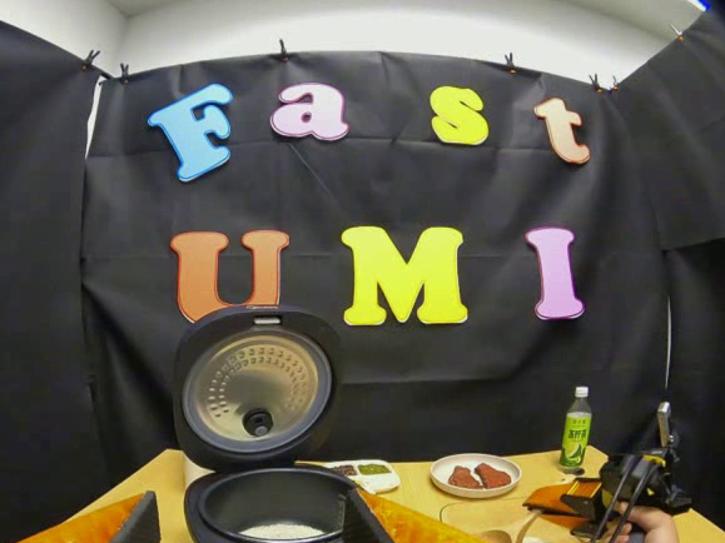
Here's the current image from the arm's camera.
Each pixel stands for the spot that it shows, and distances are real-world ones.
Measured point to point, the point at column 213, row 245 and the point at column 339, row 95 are 65.9 cm apart.
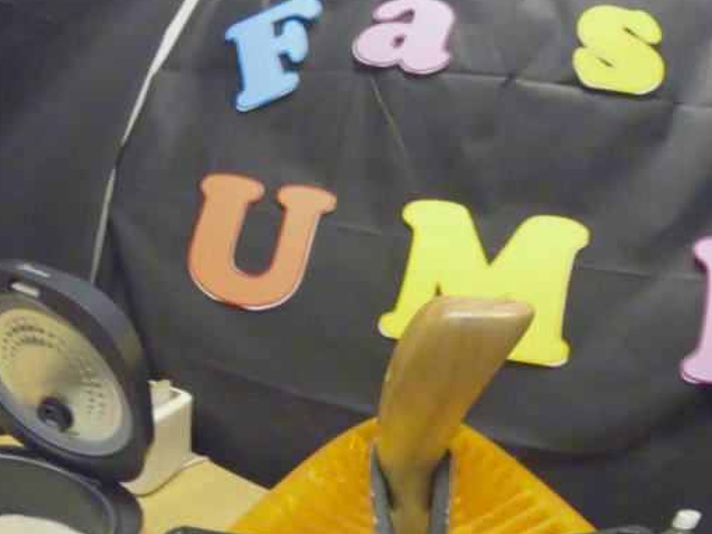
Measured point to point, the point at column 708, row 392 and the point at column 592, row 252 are 37.1 cm apart.
